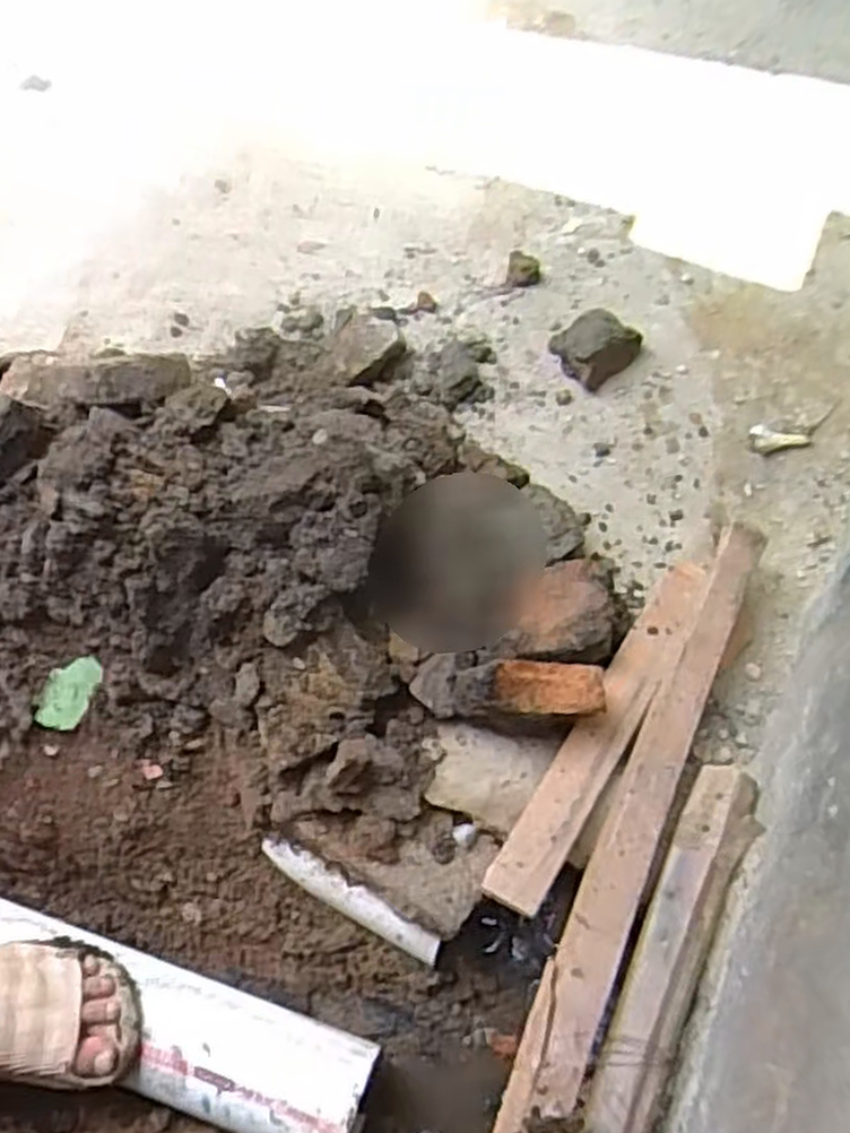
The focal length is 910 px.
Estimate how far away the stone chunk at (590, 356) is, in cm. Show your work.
Edges: (566, 374), (629, 326)
Real size ~ 10.1 cm
Size in the image = sqrt((629 - 566)**2 + (374 - 326)**2) = 79 px
Depth = focal length * real size / size in the image = 910 * 10.1 / 79 = 116.3 cm
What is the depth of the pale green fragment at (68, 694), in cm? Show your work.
Edges: (91, 656), (54, 731)
Real size ~ 8.9 cm
Size in the image = sqrt((91 - 54)**2 + (731 - 656)**2) = 84 px
Depth = focal length * real size / size in the image = 910 * 8.9 / 84 = 96.4 cm
